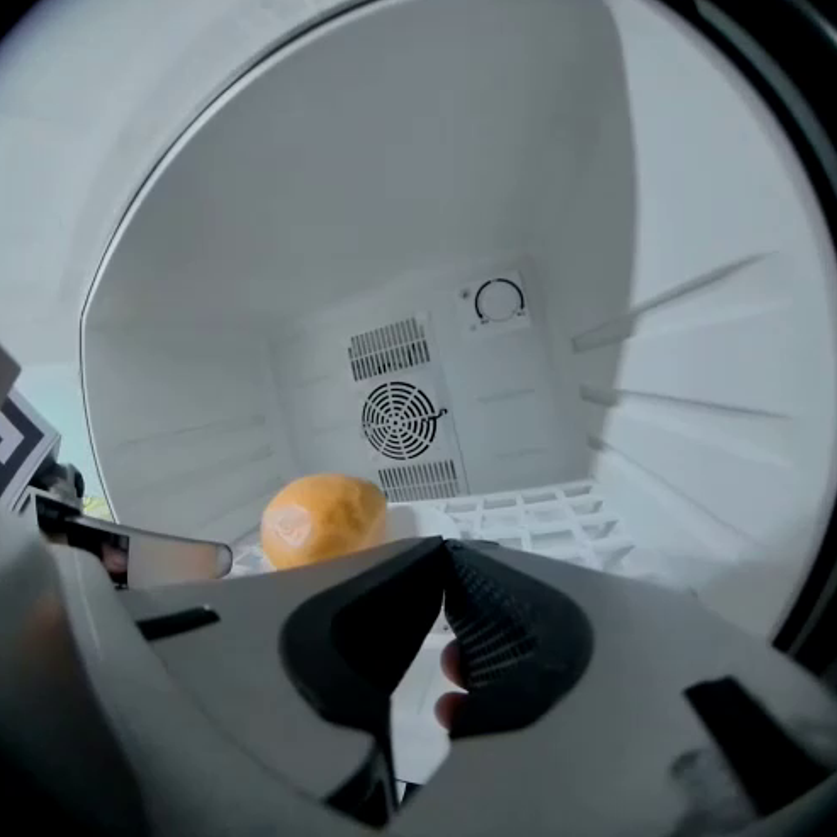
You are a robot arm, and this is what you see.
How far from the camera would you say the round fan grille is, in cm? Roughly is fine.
about 25 centimetres
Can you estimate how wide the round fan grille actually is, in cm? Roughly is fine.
about 8 centimetres
